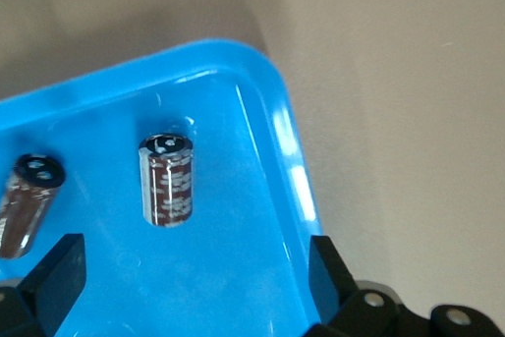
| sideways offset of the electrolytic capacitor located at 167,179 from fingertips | 2 cm left. |
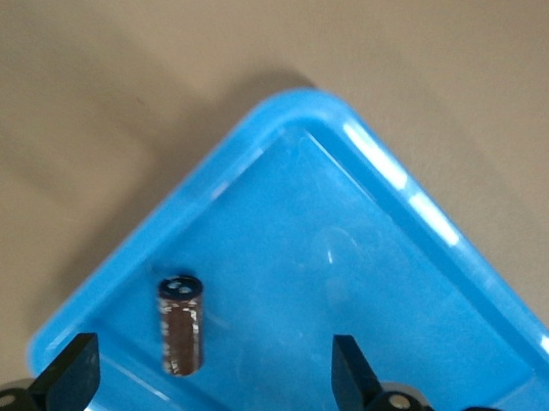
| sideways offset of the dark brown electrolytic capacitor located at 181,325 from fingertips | 3 cm left. |
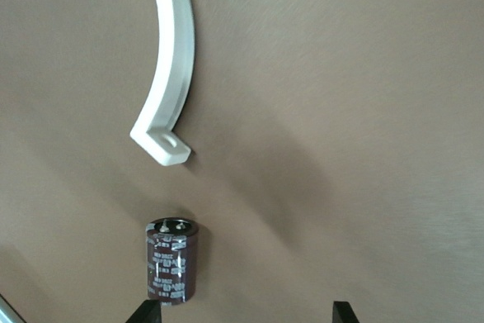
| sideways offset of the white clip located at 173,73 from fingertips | 4 cm left. |
